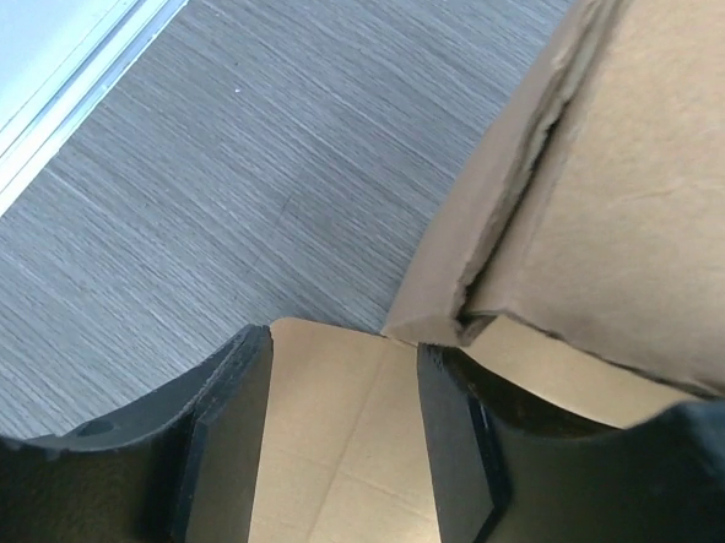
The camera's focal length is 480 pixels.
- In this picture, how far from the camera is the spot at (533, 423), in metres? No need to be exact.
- about 0.08 m
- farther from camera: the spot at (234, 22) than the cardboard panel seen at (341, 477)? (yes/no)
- yes
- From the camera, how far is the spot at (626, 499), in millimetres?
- about 45 mm
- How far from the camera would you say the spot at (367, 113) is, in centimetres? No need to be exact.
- about 25 cm
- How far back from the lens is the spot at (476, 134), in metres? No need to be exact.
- about 0.25 m
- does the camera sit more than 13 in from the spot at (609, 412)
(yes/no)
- no
